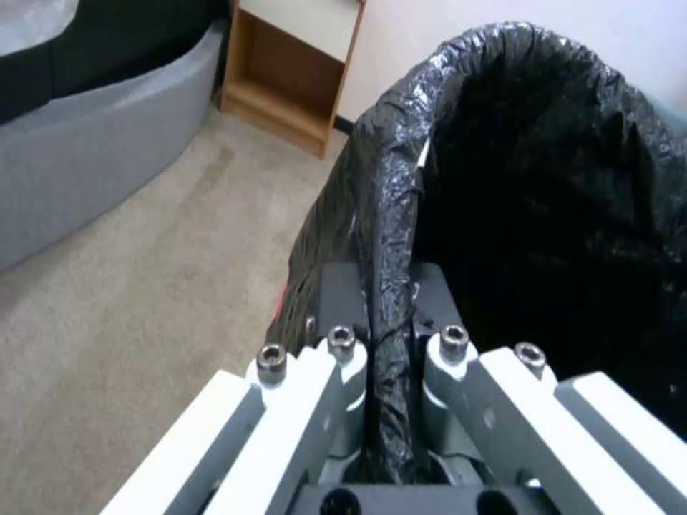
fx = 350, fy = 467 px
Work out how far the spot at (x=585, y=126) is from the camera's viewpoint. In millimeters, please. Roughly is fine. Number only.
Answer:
182
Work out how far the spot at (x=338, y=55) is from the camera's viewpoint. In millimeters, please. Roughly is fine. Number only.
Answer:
1161
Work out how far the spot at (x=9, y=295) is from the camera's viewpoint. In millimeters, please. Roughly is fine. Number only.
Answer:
535
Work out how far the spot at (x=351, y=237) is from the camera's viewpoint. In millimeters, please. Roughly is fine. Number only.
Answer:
124
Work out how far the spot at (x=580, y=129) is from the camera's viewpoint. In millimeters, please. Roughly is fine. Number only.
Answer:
183
